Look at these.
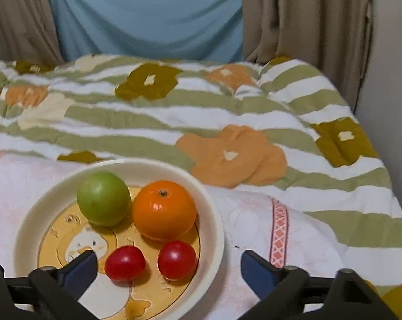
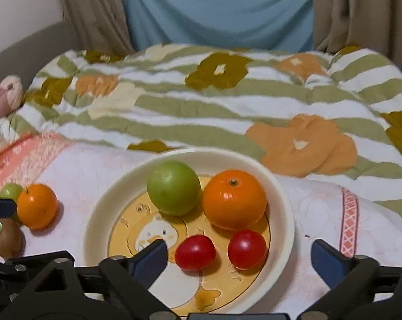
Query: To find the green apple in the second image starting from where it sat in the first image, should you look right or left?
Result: right
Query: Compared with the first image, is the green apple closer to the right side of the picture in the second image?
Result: yes
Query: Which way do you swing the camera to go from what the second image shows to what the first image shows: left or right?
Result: right
